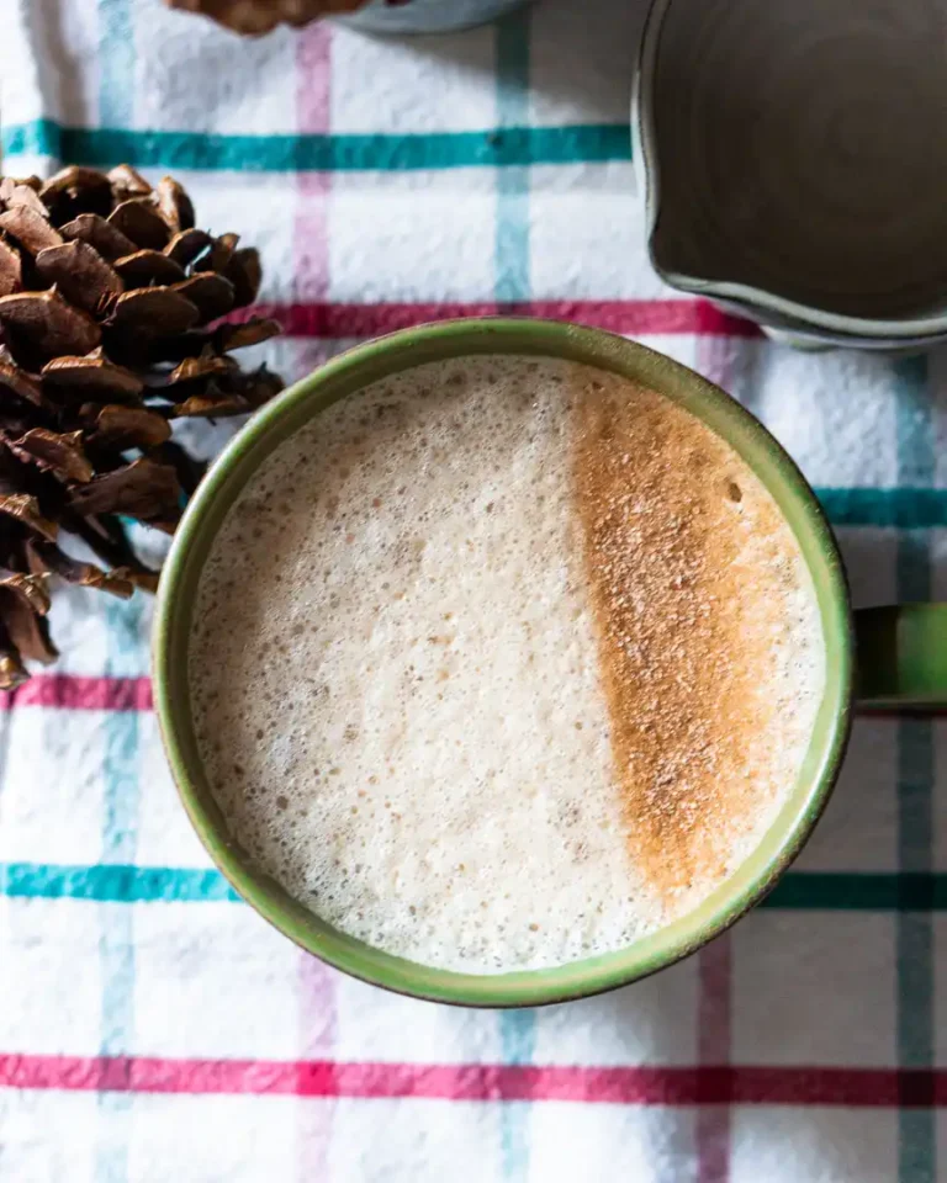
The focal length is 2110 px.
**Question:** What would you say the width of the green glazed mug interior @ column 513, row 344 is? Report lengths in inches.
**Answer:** The green glazed mug interior @ column 513, row 344 is approximately 3.5in in width.

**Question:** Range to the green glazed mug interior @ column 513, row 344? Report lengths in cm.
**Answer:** The estimated depth of the green glazed mug interior @ column 513, row 344 from the camera is 27.7cm.

